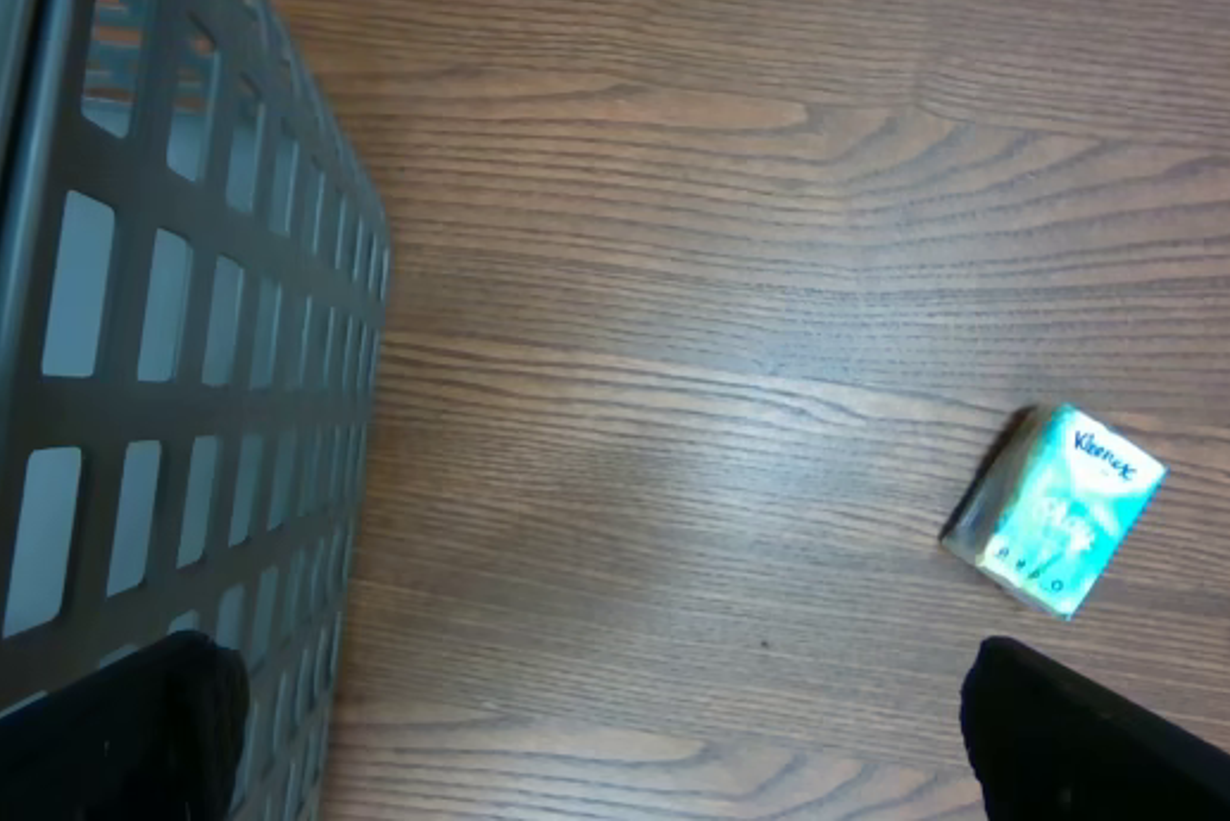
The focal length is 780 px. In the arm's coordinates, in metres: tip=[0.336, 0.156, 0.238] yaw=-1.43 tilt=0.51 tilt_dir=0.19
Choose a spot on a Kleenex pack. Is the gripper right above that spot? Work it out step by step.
Kleenex pack: pixel (1057, 500)
Spot straight below the gripper: (607, 500)
Error right in the picture: about 0.180 m
Error up in the picture: about 0.005 m
Picture right, in the arm's axes = (cos(yaw), sin(yaw)) = (cos(-1.43), sin(-1.43)) = (0.140, -0.990)
Picture up, in the arm's axes = (-sin(yaw), cos(yaw)) = (0.990, 0.140)
Move = error right * picture right + error up * picture up = 0.180 * (0.140, -0.990) + 0.005 * (0.990, 0.140) = (0.030, -0.177) m
New position = tip + move = (0.336, 0.156) + (0.030, -0.177) = (0.366, -0.021) m
Length of the move = sqrt(0.030^2 + (-0.177)^2) = 0.180 m
Lined up (within 0.02 m)? 0.180 >= 0.02, so no
